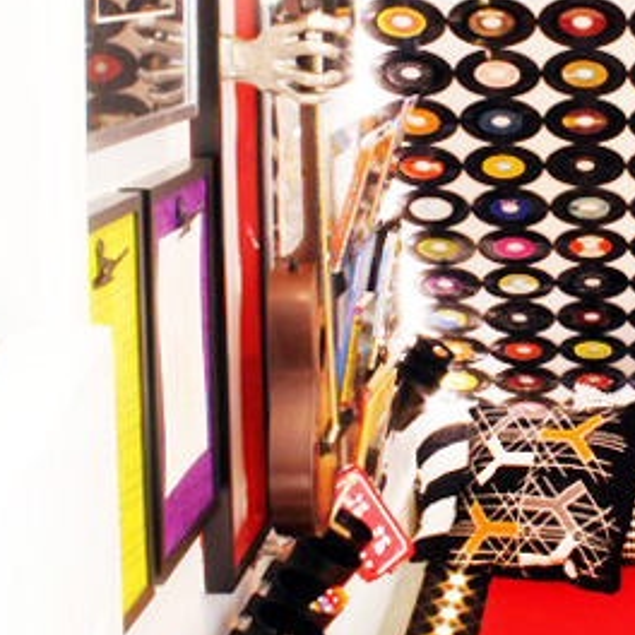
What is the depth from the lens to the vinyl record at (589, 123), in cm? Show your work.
Edge pixels: (545, 121), (625, 121)
True size across the line of sight ≈ 16.1 cm
Size in pixels = 625 − 545 = 80 px
Focal length ≈ 2000 px
Distance = focal length × true size ÷ size in pixels = 2000 × 16.1 ÷ 80 = 402.5 cm
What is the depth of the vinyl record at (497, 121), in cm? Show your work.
Edge pixels: (461, 120), (541, 123)
True size across the line of sight ≈ 16.0 cm
Size in pixels = √((541 − 461)² + (123 − 120)²) = 80 px
Distance = focal length × true size ÷ size in pixels = 2000 × 16.0 ÷ 80 = 400.0 cm
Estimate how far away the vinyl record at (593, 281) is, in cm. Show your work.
Edge pixels: (558, 281), (628, 281)
True size across the line of sight ≈ 14.7 cm
Size in pixels = 628 − 558 = 70 px
Distance = focal length × true size ÷ size in pixels = 2000 × 14.7 ÷ 70 = 420.0 cm
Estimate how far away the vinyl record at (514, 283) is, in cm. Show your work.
Edge pixels: (485, 283), (552, 283)
True size across the line of sight ≈ 14.3 cm
Size in pixels = 552 − 485 = 67 px
Distance = focal length × true size ÷ size in pixels = 2000 × 14.3 ÷ 67 = 426.9 cm
